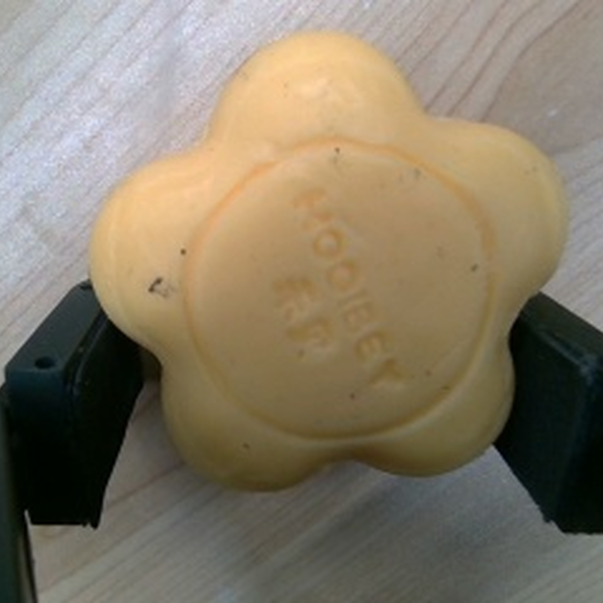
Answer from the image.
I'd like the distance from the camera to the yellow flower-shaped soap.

5.9 cm

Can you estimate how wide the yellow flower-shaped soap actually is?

5.4 cm

